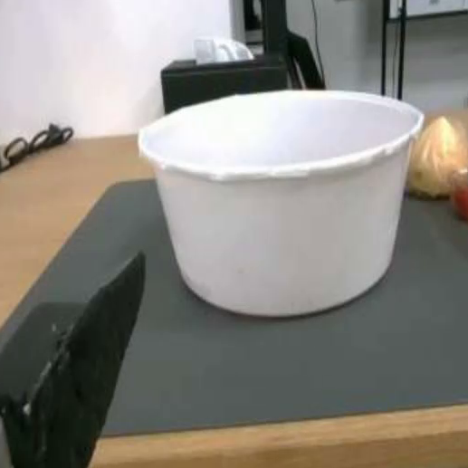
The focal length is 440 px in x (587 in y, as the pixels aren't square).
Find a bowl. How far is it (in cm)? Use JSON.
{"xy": [284, 200], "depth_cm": 29.4}
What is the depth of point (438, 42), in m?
2.854
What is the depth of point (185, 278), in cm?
37.6
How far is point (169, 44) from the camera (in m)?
0.808
